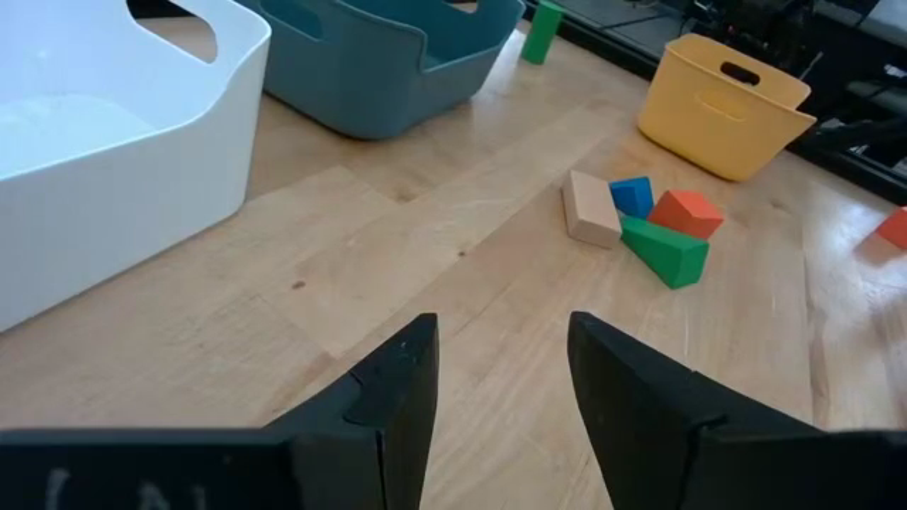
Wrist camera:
### If this photo were printed on thin paper and viewed from the back against a light, which side would the blue block at pixel 631,191 be on, left or right?
left

### If this photo were rotated 180 degrees, would the red-orange block at pixel 685,211 end up right of centre?
no

### To turn away from the blue block at pixel 631,191, should the wrist camera pan right or left?
left

